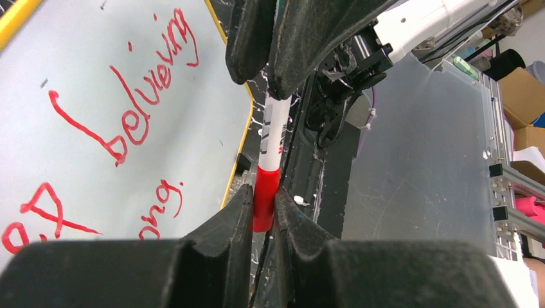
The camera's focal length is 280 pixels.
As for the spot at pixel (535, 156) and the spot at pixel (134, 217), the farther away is the spot at pixel (535, 156).
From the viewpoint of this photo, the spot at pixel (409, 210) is 52 centimetres away.
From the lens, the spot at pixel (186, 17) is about 25 centimetres away.
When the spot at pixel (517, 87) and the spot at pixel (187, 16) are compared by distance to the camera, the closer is the spot at pixel (187, 16).
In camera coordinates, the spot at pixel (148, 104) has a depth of 22 centimetres.
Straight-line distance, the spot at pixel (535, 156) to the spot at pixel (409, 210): 96 centimetres.
